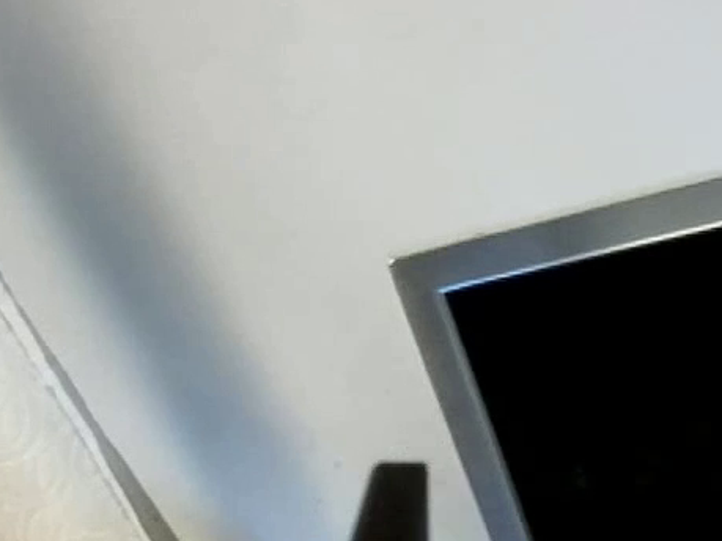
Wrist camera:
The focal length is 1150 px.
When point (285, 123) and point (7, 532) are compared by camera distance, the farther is point (7, 532).
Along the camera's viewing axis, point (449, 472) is 47.6 cm out.
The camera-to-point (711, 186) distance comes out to 40.0 cm.
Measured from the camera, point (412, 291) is 44.8 cm away.
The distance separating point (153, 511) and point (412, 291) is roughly 16.9 cm.
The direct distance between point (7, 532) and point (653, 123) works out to 35.0 cm.
